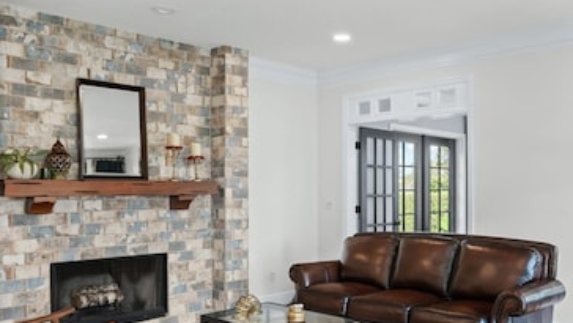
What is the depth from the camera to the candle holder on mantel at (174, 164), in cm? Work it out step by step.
Opposite edges: (174, 145), (174, 179)
True size across the view: about 32.1 cm
Apparent size = 179 - 145 = 34 px
Focal length: about 590 px
Depth = focal length * true size / apparent size = 590 * 32.1 / 34 = 557.0 cm
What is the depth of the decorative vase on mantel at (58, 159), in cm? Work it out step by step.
Opposite edges: (59, 138), (58, 178)
True size across the view: about 31.2 cm
Apparent size = sqrt((59 - 58)^2 + (178 - 138)^2) = 40 px
Depth = focal length * true size / apparent size = 590 * 31.2 / 40 = 460.2 cm
